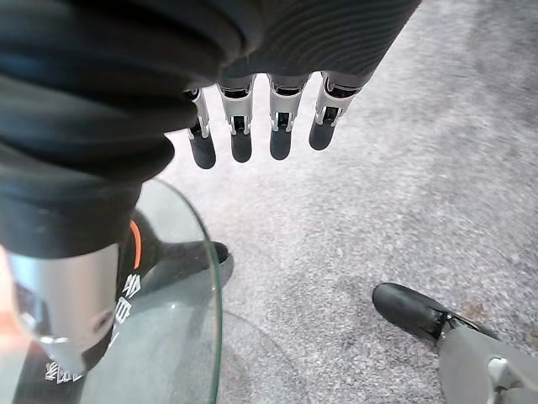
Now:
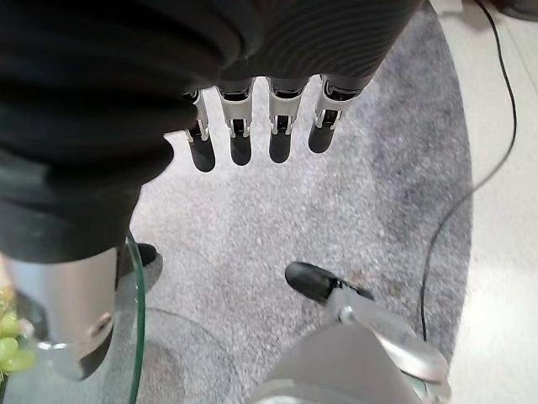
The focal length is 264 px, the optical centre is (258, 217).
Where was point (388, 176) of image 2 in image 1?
[526, 180]
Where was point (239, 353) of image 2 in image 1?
[313, 378]
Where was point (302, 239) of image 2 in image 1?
[396, 255]
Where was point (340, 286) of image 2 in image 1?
[452, 322]
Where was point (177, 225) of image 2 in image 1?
[249, 225]
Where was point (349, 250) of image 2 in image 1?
[464, 276]
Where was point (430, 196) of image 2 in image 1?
out of view
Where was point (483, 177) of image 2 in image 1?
out of view
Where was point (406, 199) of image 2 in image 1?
out of view
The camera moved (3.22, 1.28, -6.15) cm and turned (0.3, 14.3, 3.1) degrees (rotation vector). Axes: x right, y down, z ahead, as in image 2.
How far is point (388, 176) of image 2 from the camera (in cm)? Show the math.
Match in image 1: (526, 180)
Lens distortion: small
Corrected for the turn = (526, 180) rotated by (-0.3, -14.3, -3.1) degrees = (416, 178)
Shift in x = 416 - 388 = 28 px
Pixels from centre = 416 - 258 = 158 px
Depth = (focal length × move right - pixels from centre × move ahead) / shift = (264 × 3.22 - 158 × (-6.15)) / 28 = (850.08 - (-971.7)) / 28 = 1821.78 / 28 = 65.1 cm
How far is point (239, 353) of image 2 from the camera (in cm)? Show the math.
Match in image 1: (313, 378)
Lens distortion: small
Corrected for the turn = (313, 378) rotated by (-0.3, -14.3, -3.1) degrees = (255, 375)
Shift in y = 375 - 353 = 22 px
Pixels from centre = 375 - 217 = 158 px
Depth = (focal length × move down - pixels from centre × move ahead) / shift = (264 × 1.28 - 158 × (-6.15)) / 22 = (337.92 - (-971.7)) / 22 = 1309.62 / 22 = 59.5 cm
